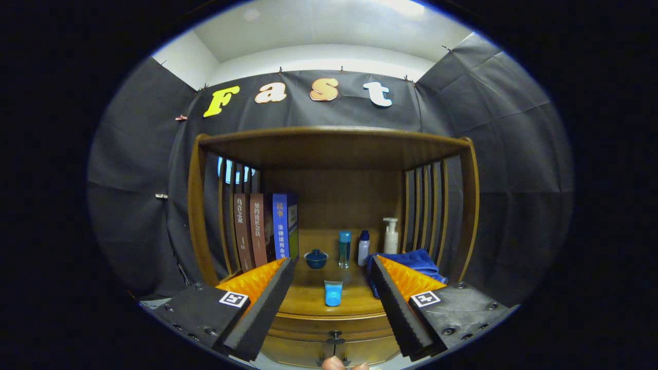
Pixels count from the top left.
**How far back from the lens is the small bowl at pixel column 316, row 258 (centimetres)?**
Approximately 45.8 cm.

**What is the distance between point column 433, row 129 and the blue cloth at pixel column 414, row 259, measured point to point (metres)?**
roughly 0.986 m

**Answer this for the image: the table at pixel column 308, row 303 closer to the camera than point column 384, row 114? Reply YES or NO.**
YES

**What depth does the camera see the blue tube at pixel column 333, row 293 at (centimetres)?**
30.1 cm or so.

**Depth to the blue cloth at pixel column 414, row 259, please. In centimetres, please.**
The blue cloth at pixel column 414, row 259 sits about 36.1 cm away.

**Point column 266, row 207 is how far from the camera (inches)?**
Point column 266, row 207 sits about 16.4 in away.

